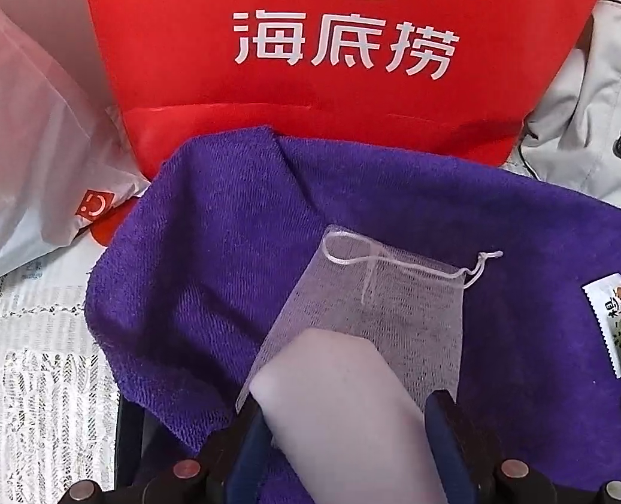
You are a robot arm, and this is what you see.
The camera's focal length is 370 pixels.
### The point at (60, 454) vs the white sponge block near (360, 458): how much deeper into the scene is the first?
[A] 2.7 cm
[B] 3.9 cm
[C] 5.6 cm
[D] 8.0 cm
B

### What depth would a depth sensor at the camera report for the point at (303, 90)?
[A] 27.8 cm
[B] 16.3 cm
B

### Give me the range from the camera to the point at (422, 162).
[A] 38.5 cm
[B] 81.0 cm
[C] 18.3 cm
C

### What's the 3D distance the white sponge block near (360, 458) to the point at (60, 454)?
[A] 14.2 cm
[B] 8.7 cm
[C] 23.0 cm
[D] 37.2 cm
A

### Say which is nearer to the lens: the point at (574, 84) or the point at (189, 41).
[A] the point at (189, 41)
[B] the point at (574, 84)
A

